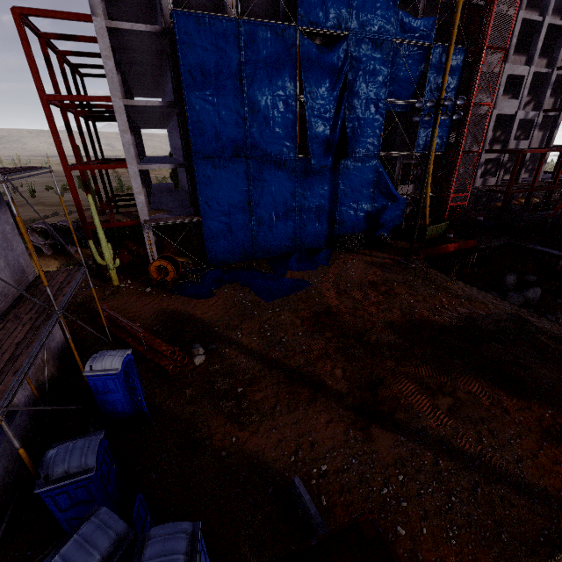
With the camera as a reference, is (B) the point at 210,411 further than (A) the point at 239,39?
No

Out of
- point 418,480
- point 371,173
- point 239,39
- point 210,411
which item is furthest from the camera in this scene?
point 371,173

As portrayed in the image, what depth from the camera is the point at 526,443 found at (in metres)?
9.10

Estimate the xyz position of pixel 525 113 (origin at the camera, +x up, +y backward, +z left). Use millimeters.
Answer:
(18985, -31891, -27755)

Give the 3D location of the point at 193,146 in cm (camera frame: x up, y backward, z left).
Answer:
(922, -1922, 598)

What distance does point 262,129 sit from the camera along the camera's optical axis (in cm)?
2044

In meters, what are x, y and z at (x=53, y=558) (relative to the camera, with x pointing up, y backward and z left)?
(-5.02, -5.09, 4.13)

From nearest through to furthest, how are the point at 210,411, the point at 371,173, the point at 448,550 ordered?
1. the point at 448,550
2. the point at 210,411
3. the point at 371,173

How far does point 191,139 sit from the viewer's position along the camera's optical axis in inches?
749

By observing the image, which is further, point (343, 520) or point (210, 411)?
point (210, 411)

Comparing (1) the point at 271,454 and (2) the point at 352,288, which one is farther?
(2) the point at 352,288

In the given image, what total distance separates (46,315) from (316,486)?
9521mm

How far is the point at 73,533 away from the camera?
541 cm

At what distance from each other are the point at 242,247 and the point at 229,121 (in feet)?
30.0

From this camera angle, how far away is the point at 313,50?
19.5 meters

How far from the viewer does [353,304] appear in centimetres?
1744

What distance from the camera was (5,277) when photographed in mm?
9469

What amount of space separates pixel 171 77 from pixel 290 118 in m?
10.1

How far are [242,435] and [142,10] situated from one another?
33.6 metres

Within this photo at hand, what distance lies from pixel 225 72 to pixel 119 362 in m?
18.6

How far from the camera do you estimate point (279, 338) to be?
1443 cm

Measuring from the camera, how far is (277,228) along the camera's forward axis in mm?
23984

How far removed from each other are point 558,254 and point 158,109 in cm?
3482
